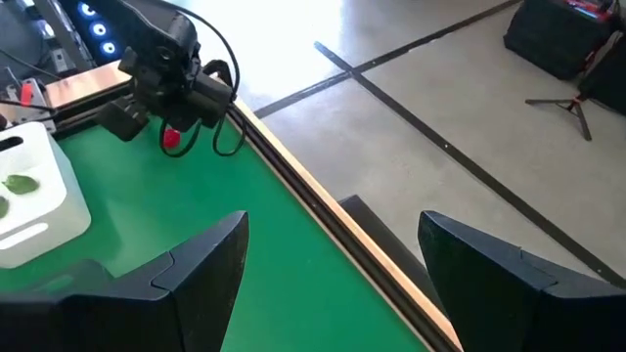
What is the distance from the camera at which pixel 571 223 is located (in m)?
1.469

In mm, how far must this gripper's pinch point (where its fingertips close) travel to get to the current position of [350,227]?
383

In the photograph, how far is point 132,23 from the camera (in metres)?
0.371

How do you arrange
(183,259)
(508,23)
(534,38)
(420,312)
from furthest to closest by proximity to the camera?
(508,23) → (534,38) → (420,312) → (183,259)

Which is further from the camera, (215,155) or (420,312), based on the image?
(215,155)

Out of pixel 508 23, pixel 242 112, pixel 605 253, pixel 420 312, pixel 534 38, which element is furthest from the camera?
pixel 508 23

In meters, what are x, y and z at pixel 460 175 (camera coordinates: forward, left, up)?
(1.626, -0.752, -0.003)

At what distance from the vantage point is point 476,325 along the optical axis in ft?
0.256

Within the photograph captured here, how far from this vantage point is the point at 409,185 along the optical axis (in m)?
1.580

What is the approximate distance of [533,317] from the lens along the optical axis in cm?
6.1

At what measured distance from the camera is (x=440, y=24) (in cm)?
250.9

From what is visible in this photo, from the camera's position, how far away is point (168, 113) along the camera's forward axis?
0.501 m

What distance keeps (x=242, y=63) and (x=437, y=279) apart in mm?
2266

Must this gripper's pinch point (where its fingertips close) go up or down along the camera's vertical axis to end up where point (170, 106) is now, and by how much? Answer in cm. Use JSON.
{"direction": "up", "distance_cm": 12.2}

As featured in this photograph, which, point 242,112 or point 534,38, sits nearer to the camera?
point 242,112

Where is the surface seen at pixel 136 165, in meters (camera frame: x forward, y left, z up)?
(0.558, 0.309, 0.016)

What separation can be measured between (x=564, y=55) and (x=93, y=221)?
8.753 feet

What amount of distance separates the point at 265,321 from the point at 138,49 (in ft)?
1.242

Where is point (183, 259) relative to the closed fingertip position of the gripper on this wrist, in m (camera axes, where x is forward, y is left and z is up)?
(-0.038, 0.039, 0.000)

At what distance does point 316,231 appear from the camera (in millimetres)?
492

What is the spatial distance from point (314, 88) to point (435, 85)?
785mm

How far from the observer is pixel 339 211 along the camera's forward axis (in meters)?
0.500

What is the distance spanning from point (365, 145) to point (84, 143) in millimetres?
1354

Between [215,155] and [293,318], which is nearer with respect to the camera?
[293,318]

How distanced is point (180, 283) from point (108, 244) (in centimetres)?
50.0

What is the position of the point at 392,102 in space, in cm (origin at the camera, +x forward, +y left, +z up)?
(195.4, -48.9, 44.5)

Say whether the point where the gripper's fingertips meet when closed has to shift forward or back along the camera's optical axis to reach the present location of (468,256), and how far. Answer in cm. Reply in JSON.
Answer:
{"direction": "back", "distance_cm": 2.9}
